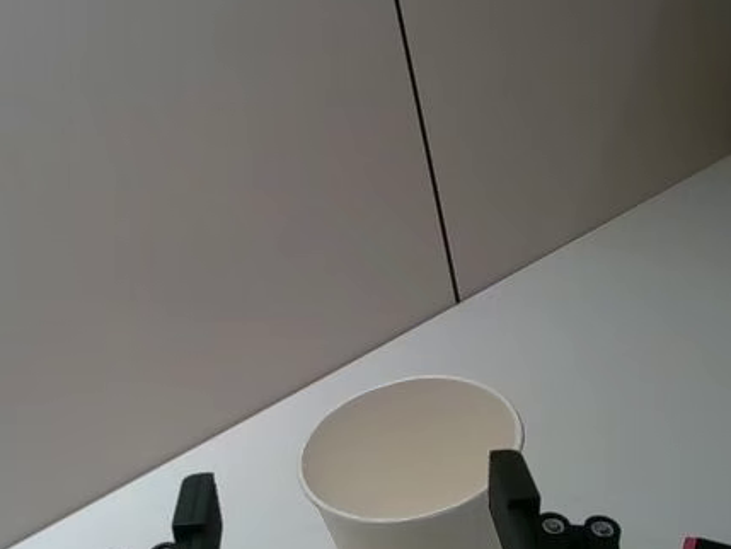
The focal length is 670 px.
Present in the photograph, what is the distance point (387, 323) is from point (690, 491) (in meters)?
0.270

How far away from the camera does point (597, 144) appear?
0.662 metres

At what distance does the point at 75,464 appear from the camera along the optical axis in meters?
0.448

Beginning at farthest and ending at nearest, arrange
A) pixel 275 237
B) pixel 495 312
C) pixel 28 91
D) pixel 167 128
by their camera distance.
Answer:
1. pixel 495 312
2. pixel 275 237
3. pixel 167 128
4. pixel 28 91

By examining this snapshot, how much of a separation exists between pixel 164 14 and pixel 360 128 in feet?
0.549

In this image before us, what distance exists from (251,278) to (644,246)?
360 mm

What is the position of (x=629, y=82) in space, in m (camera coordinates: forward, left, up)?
(0.667, -0.258, 0.188)

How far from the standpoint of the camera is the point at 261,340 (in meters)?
0.510

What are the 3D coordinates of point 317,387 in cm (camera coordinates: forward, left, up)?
(51.9, 3.7, -8.7)

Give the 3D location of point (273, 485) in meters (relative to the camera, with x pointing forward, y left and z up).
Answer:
(0.428, 0.059, -0.134)

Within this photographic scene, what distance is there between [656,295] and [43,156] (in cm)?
45.5

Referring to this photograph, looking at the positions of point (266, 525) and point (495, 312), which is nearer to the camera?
point (266, 525)

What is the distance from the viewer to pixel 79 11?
389mm

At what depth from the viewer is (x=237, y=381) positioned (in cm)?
50.6

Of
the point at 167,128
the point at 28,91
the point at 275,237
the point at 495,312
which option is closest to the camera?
the point at 28,91

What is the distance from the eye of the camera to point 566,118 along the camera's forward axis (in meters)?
0.632

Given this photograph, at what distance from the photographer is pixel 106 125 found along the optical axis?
0.412 m

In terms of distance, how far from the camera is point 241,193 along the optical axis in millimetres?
474

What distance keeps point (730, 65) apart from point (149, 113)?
2.091ft

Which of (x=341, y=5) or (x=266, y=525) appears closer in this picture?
(x=266, y=525)

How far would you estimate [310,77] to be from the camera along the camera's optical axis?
1.589ft

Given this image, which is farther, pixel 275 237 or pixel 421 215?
pixel 421 215

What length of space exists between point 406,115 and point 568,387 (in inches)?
9.48
